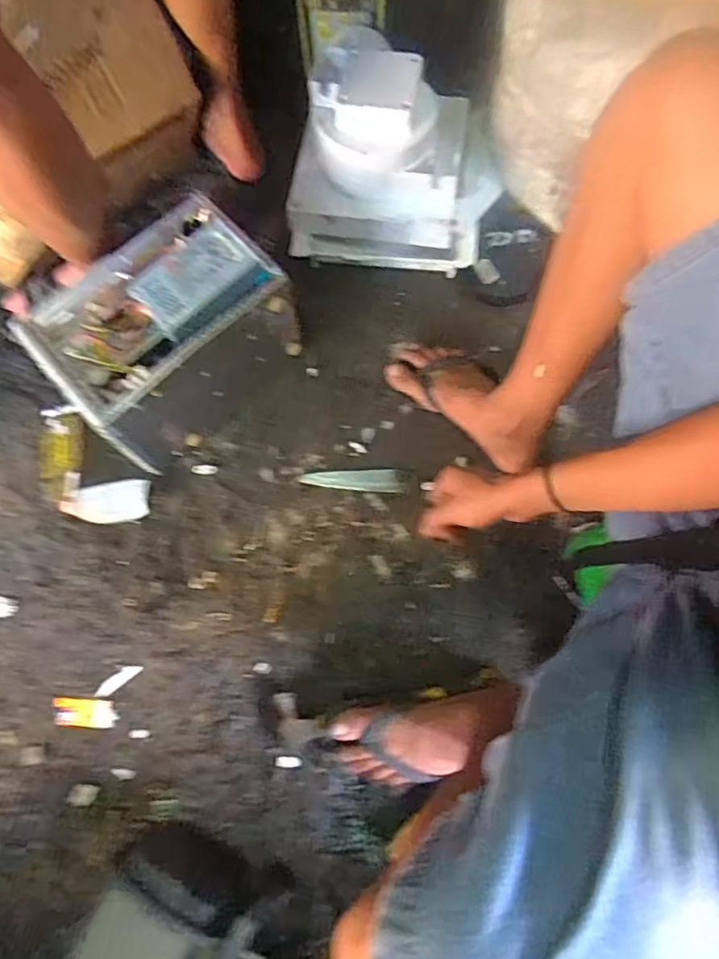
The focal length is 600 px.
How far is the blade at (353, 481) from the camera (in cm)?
84.2
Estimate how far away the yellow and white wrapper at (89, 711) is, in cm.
77.1
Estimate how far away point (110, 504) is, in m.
0.82
